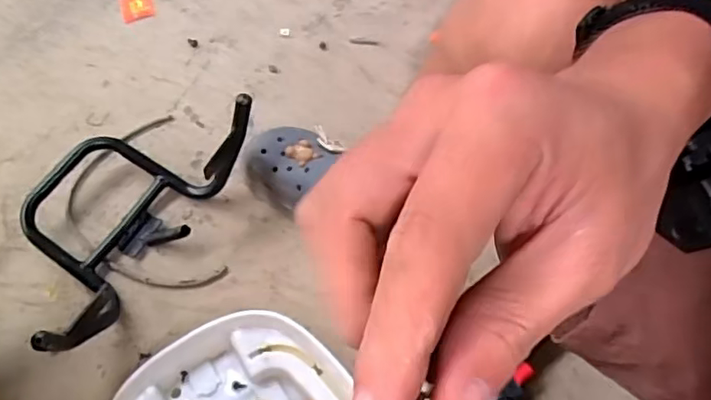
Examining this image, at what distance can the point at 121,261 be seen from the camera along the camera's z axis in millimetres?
718

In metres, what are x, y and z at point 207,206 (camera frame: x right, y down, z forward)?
(-0.193, 0.009, 0.757)

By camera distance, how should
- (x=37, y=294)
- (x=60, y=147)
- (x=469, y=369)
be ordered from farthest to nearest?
1. (x=60, y=147)
2. (x=37, y=294)
3. (x=469, y=369)

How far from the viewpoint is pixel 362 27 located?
912 millimetres

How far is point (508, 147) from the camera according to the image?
0.462 ft

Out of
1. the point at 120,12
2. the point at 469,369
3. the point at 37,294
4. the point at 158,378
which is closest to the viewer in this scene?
the point at 469,369

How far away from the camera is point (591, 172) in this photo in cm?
15.5

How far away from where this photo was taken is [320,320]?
69.3cm

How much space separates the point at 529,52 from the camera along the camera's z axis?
12.62 inches

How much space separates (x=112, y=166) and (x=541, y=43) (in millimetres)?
638

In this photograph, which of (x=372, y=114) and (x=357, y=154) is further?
(x=372, y=114)

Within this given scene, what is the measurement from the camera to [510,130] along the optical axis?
142 millimetres

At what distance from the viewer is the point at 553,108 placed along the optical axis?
0.482 ft

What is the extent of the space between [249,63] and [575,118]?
2.574ft

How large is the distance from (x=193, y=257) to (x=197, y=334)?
0.12m

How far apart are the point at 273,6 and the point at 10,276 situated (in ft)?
1.84

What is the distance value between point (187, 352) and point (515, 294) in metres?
0.56

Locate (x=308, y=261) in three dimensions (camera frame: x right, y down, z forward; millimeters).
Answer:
(-59, 75, 722)

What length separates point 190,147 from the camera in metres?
0.81

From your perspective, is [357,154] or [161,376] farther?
[161,376]

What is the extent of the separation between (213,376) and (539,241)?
56.5cm

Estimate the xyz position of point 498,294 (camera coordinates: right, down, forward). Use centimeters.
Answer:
(3.5, 2.3, 14.9)

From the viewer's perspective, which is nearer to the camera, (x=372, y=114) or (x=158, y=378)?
(x=158, y=378)
